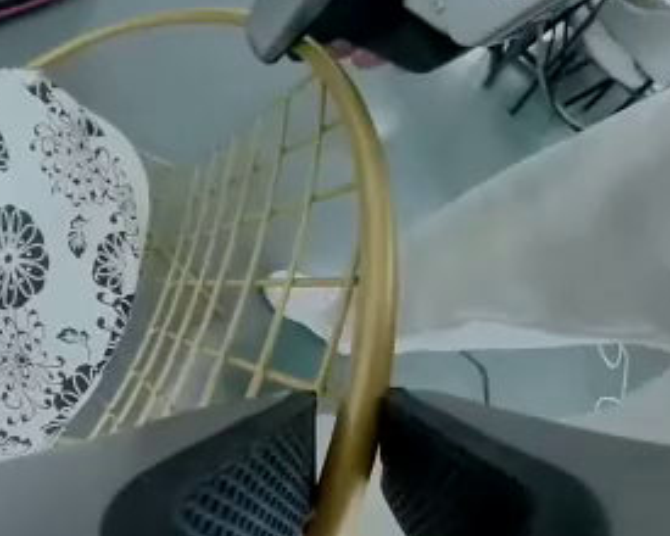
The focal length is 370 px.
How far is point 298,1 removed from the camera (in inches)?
5.90

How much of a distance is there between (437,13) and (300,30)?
0.082m

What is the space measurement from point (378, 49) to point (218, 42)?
1090 millimetres

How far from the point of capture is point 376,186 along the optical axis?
12.6cm

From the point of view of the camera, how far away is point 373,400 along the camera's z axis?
0.111 meters

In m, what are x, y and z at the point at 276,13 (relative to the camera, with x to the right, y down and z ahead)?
(-0.032, -0.133, 0.164)

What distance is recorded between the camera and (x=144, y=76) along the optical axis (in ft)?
2.972

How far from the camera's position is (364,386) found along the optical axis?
111 mm

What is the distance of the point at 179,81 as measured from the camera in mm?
940

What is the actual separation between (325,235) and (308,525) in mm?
904

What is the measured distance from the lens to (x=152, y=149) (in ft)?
2.883

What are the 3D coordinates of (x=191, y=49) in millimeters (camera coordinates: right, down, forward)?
(-455, -660, 971)

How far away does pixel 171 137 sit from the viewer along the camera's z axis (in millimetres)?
905

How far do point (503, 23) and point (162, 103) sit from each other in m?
1.040

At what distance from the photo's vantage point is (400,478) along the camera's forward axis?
10.4 centimetres

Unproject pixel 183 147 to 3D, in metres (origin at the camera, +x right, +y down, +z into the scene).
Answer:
(-0.409, -0.314, 0.911)
